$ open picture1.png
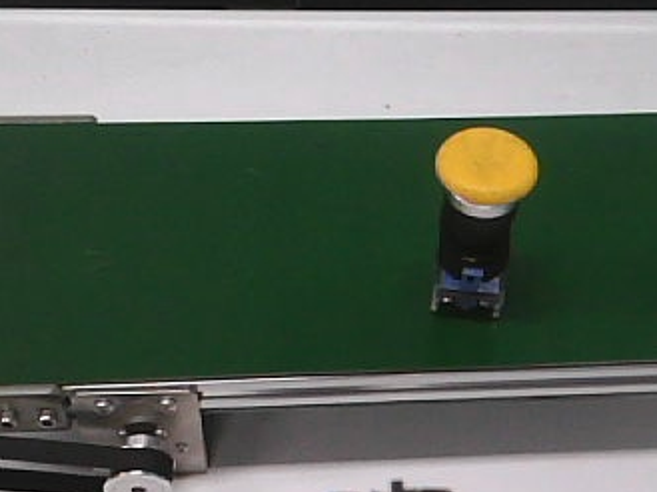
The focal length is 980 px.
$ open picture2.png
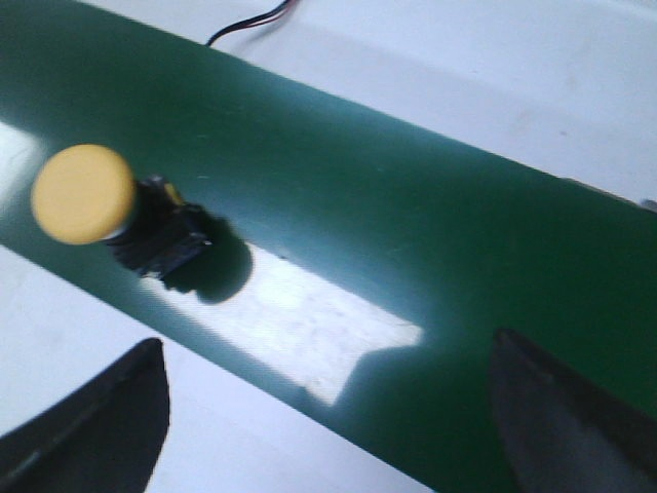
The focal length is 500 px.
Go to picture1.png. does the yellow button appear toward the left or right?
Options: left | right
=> right
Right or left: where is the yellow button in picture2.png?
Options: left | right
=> left
